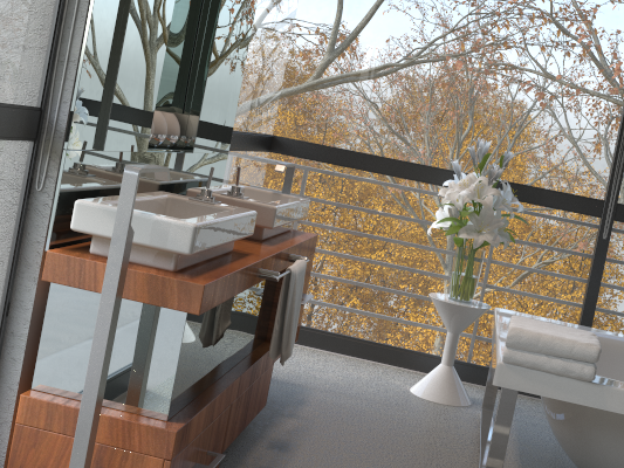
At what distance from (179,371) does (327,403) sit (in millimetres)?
1765

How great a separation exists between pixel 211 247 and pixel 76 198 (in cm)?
41

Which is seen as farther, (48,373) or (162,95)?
(162,95)

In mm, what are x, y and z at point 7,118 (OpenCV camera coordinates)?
(-775, -295, 2659)

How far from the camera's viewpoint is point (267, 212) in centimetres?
385

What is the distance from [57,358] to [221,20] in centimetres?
164

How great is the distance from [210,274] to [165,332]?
214 mm

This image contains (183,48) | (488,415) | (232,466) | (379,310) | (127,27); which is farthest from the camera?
(379,310)

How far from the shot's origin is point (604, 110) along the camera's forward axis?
73.8 feet

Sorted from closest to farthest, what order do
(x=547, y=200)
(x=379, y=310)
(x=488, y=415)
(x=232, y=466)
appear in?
1. (x=232, y=466)
2. (x=488, y=415)
3. (x=547, y=200)
4. (x=379, y=310)

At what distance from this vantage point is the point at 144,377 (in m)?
2.88

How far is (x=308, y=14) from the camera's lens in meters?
7.88

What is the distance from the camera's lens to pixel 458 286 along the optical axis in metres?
4.96

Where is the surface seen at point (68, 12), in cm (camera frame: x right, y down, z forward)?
(-66, -61, 283)

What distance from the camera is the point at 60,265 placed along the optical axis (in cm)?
283

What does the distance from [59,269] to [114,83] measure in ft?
1.95

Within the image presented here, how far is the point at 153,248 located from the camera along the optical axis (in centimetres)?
287

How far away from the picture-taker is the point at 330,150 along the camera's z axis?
5.54 meters

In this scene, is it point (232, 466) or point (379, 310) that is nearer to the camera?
point (232, 466)

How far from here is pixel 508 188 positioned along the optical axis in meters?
4.95

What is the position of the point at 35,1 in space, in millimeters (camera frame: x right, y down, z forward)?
(-1451, -1221, 5441)

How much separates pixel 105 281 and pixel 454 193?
2511 mm

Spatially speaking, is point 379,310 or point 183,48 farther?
point 379,310
